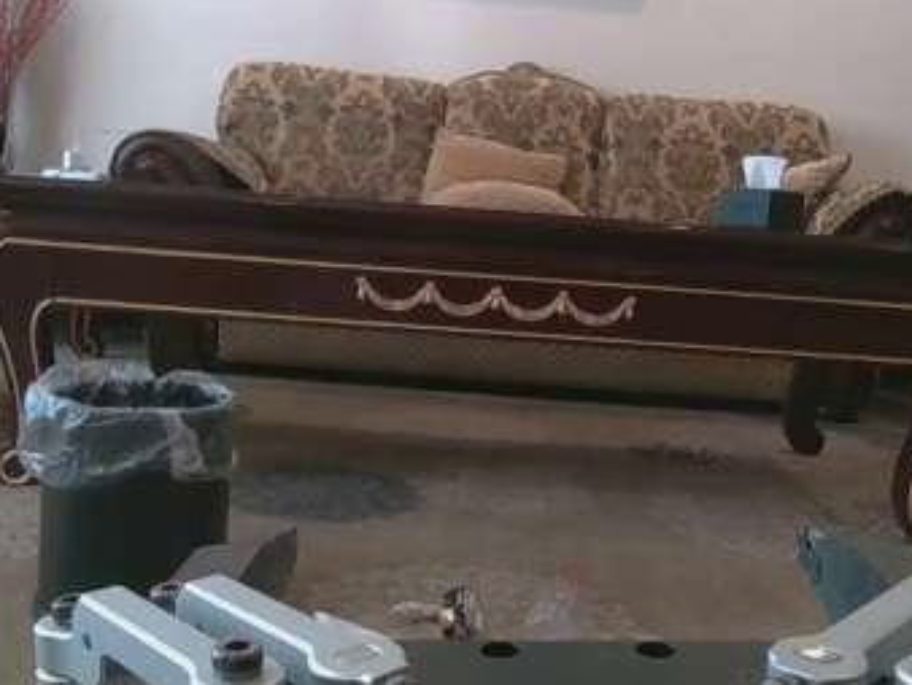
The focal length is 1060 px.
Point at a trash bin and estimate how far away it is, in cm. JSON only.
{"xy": [125, 446], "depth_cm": 116.8}
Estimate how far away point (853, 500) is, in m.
2.058
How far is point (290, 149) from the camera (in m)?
3.525
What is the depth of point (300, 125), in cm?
353.5
